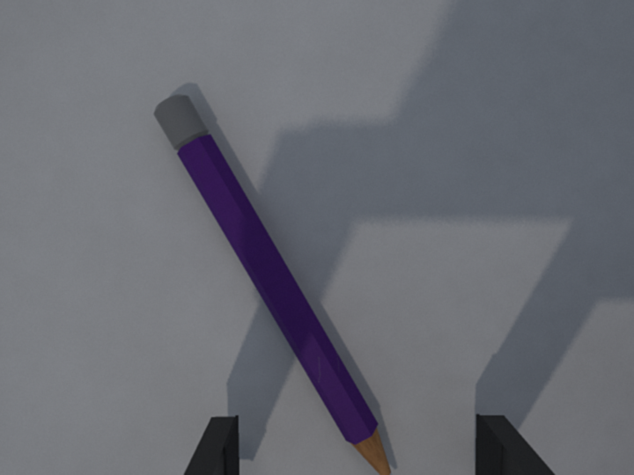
[INFO] true distance the pencil @ (270,276) to the spot at pixel (231,95): 4.7 centimeters
[INFO] camera-to-spot at pixel (231,95) distance: 12.9 centimeters
[INFO] depth to the spot at pixel (394,291): 13.4 centimeters
[INFO] viewer distance to the spot at pixel (119,301): 13.5 centimeters
[INFO] the spot at pixel (21,337) depth from viewpoint: 13.7 centimeters
[INFO] the pencil @ (270,276) z distance from camera: 12.5 centimeters
[INFO] the spot at pixel (477,376) depth estimate: 13.7 centimeters
